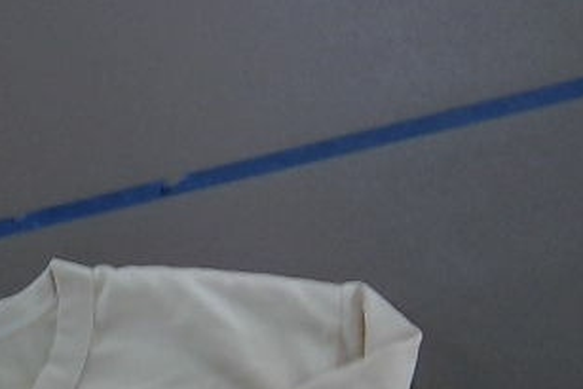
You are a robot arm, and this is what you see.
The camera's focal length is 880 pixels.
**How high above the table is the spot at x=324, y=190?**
roughly 0.0 cm

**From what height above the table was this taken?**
roughly 35.7 cm

